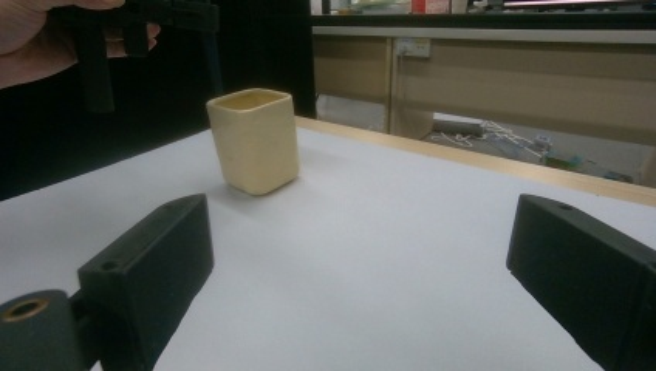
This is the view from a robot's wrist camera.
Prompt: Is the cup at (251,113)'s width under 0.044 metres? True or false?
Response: false

